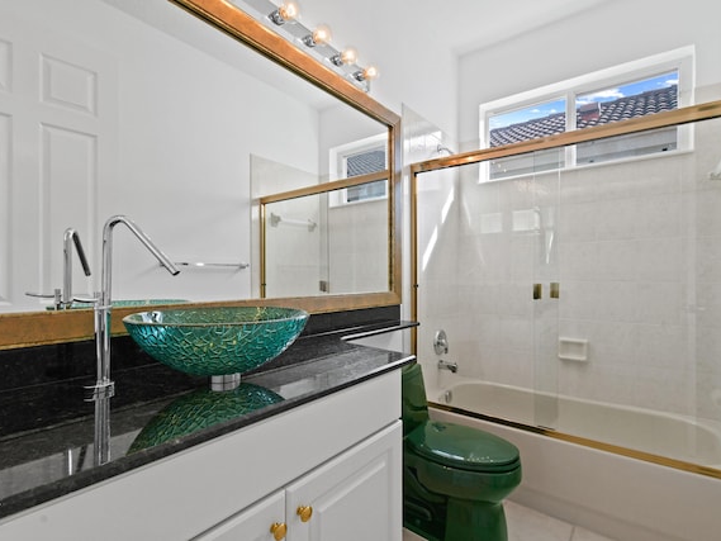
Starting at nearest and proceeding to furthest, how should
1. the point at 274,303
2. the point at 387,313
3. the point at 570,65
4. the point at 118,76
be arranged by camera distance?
1. the point at 118,76
2. the point at 274,303
3. the point at 387,313
4. the point at 570,65

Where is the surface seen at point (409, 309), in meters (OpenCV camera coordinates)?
(0.28, 0.22, 2.20)

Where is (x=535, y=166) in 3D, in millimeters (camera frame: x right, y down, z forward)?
(992, -589, 2161)

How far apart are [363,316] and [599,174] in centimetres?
165

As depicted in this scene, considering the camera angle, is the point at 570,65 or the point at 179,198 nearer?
the point at 179,198

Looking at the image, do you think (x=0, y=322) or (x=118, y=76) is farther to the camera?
(x=118, y=76)

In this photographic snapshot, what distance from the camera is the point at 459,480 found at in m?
1.41

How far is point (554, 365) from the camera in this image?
87.5 inches

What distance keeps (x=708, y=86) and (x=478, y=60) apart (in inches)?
52.2

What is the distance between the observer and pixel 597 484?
5.53 feet

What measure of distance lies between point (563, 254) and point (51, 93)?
240 cm

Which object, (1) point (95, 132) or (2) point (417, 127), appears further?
(2) point (417, 127)

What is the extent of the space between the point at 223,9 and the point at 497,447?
5.90ft

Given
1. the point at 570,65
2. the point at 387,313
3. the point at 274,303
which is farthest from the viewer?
the point at 570,65

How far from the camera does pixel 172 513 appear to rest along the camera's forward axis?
61 centimetres

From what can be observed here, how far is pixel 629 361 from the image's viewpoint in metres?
2.15

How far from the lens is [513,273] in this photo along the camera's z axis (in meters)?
2.31

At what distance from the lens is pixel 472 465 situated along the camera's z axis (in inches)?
55.0

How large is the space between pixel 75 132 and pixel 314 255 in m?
0.84

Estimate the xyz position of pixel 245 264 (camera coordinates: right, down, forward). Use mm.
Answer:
(-374, -21, 1260)

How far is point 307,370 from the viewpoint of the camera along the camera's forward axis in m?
1.06

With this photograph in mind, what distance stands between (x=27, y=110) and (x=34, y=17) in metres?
0.22

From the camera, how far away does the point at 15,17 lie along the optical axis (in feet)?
2.74
